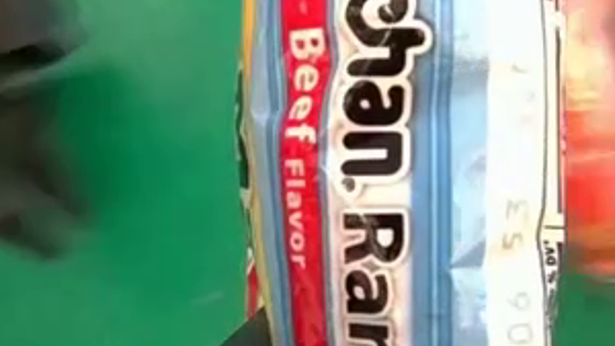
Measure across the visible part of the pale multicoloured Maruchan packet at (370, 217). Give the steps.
Actual span ~ 3.2 cm
Endpoints: (251, 217), (560, 217)
Span in the image = 560 - 251 = 309 px
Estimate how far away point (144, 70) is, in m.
0.390
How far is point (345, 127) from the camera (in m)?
0.063
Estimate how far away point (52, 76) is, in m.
0.417
